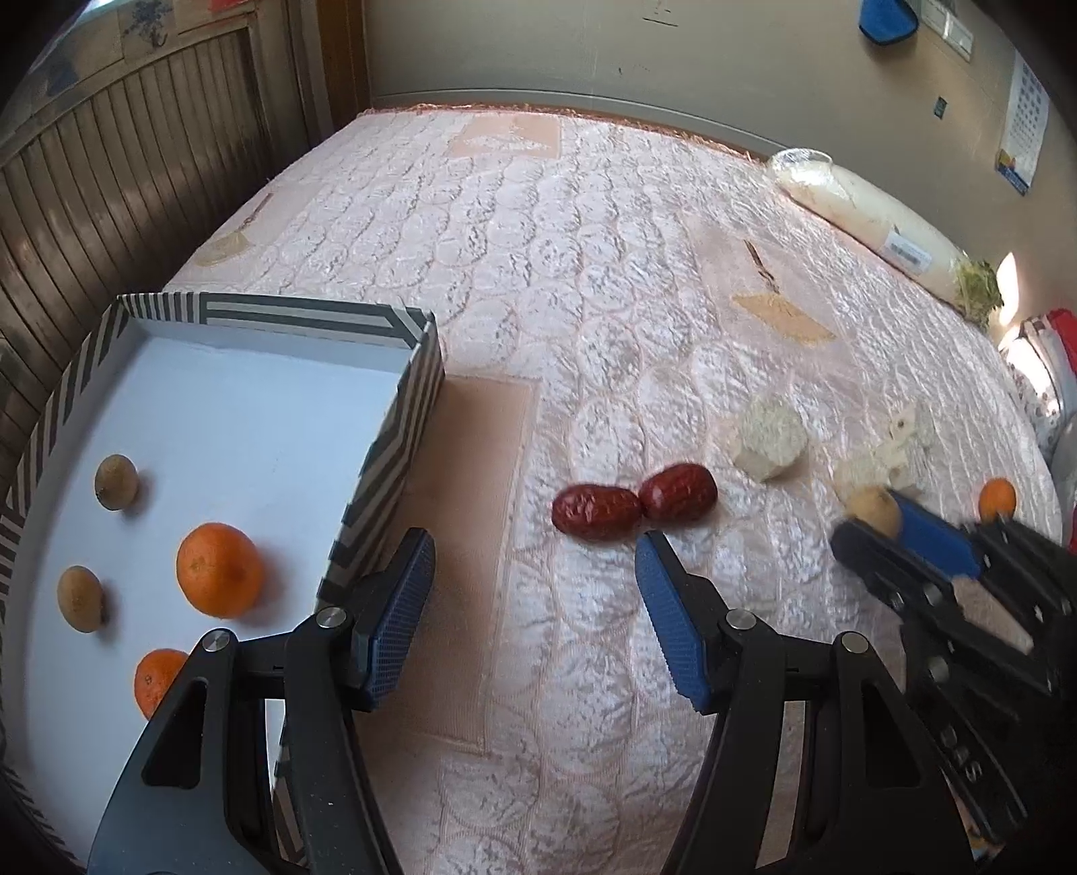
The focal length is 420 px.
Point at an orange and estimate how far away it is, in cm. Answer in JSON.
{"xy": [219, 563], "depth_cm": 9.5}
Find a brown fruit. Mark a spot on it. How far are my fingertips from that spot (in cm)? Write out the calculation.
Where the fingertips would meet: at (532, 547), depth ~ 13.1 cm
Brown fruit: at (589, 511), depth ~ 12.5 cm
Forward = object depth - fingertip depth = 12.5 - 13.1 = -0.6 cm
Right of the fingertips ~ 1.8 cm
Down from the fingertips ~ -1.3 cm
Straight-line distance = sqrt(forward**2 + right**2 + down**2) = sqrt((-0.6)**2 + 1.8**2 + (-1.3)**2) = 2.3 cm
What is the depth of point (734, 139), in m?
0.500
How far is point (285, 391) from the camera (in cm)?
15.5
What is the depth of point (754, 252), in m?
0.244
